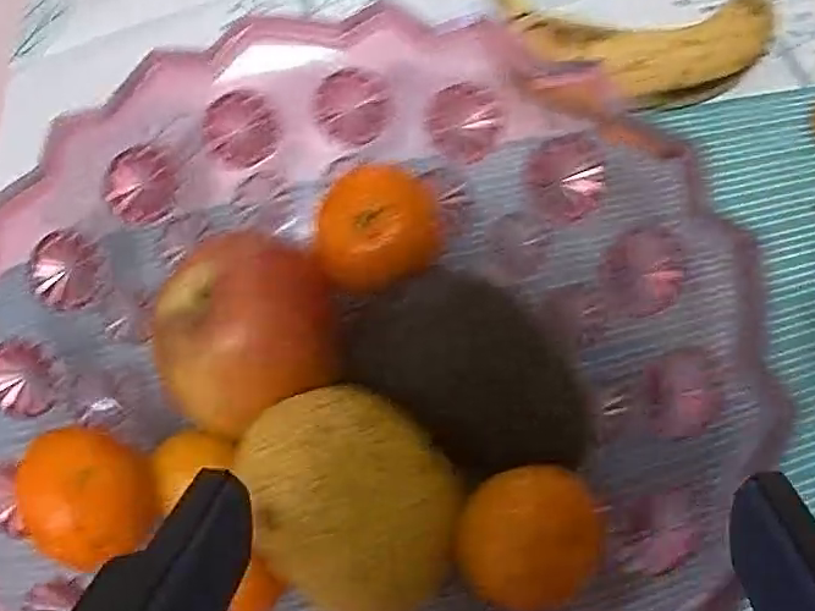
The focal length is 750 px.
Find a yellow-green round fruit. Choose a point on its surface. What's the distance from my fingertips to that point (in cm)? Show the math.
Where the fingertips would meet: at (480, 483), depth ≈ 13.1 cm
Yellow-green round fruit: at (353, 499), depth ≈ 18.4 cm
Ahead = object depth - fingertip depth = 18.4 - 13.1 = 5.3 cm
Right of the fingertips ≈ -3.2 cm
Down from the fingertips ≈ 1.9 cm
Total distance = sqrt(ahead^2 + right^2 + down^2) = sqrt(5.3^2 + (-3.2)^2 + 1.9^2) = 6.5 cm
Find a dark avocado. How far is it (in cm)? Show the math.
Pixel: (475, 370)
Edges: (374, 293), (583, 462)
Span in pixels = sqrt((583 - 374)^2 + (462 - 293)^2) = 269 px
Actual span ≈ 8.3 cm
Distance from the camera = focal length * actual span / span in pixels = 750 * 8.3 / 269 = 23.1 cm
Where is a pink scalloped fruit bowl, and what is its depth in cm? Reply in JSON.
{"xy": [365, 108], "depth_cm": 27.6}
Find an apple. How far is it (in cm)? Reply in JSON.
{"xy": [243, 334], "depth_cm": 21.9}
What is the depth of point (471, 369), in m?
0.218
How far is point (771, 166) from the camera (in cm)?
31.7
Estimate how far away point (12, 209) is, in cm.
23.4
